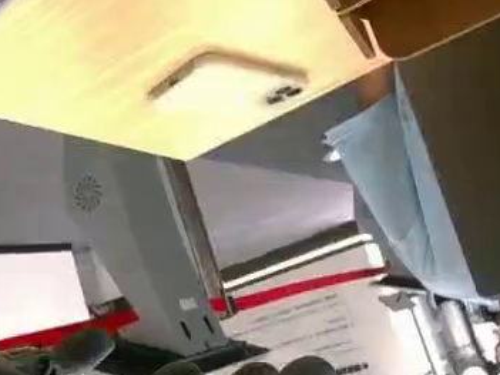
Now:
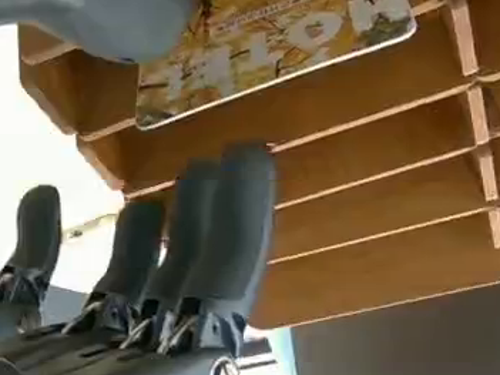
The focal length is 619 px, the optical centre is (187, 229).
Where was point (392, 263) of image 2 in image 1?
out of view
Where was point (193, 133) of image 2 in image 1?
out of view
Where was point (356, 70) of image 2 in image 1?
out of view
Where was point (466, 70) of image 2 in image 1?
out of view
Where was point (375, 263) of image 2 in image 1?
out of view
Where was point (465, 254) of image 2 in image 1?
out of view
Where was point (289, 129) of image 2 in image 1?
out of view
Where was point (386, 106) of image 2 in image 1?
out of view
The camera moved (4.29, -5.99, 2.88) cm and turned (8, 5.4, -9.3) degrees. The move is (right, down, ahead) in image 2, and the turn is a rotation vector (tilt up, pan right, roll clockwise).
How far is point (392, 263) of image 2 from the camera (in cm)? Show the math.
In image 1: out of view, so can't triangulate
Depth ≈ 22.2 cm
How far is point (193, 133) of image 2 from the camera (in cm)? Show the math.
In image 1: out of view, so can't triangulate
Depth ≈ 18.5 cm
